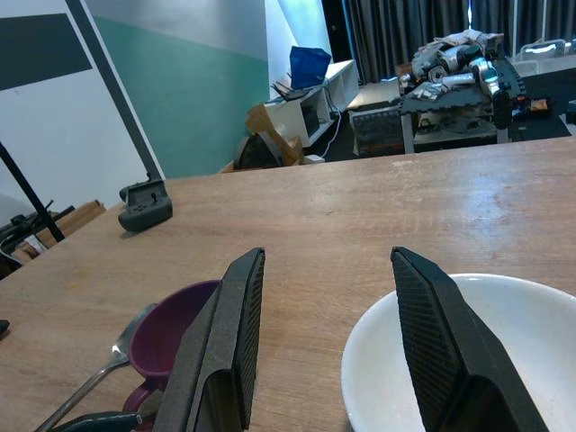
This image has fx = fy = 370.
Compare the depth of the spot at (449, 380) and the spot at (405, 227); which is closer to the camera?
the spot at (449, 380)
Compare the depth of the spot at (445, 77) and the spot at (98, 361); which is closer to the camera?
the spot at (98, 361)
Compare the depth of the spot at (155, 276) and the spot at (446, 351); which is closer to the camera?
the spot at (446, 351)
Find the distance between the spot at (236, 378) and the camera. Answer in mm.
68 millimetres
